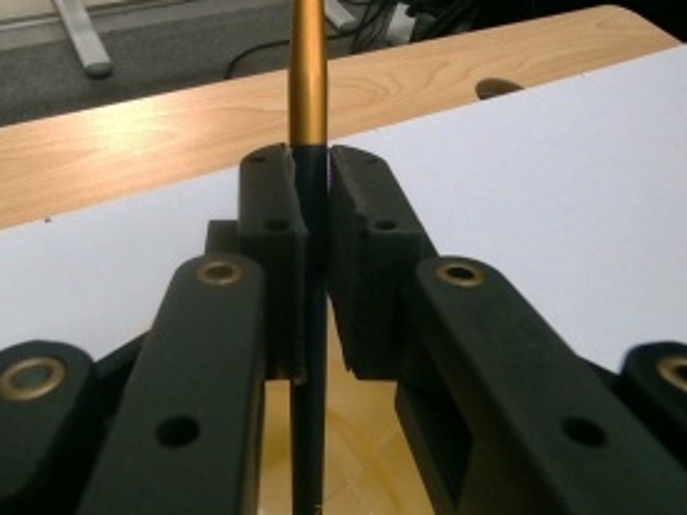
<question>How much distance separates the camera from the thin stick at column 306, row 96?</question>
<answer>4.2 inches</answer>
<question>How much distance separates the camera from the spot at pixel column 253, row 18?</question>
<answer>67.6 inches</answer>
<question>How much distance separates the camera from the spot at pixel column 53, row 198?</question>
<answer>11.2 inches</answer>
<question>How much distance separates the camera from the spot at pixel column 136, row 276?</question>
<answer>9.5 inches</answer>
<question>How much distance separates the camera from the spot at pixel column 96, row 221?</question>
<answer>10.1 inches</answer>
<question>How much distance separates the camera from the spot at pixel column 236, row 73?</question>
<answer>59.6 inches</answer>
